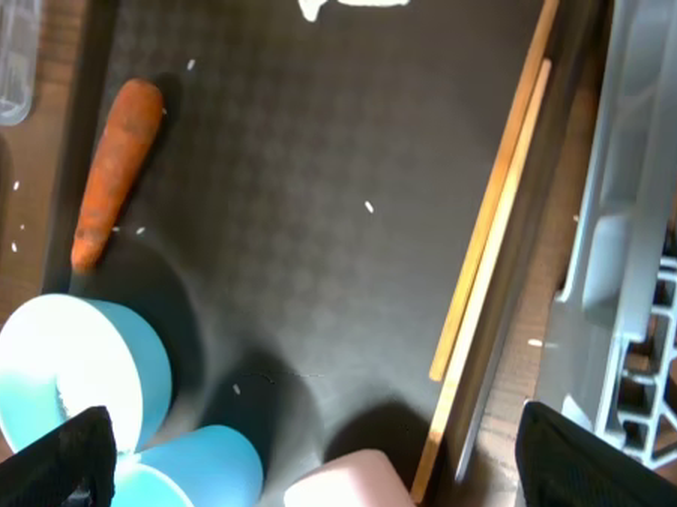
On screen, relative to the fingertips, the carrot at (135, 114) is higher.
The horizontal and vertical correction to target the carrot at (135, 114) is 4.4 inches to the left and 1.3 inches up.
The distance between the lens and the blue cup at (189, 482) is 9.2 inches.
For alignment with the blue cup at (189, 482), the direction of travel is left.
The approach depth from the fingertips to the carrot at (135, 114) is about 9.0 inches.
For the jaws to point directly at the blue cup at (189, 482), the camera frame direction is down.
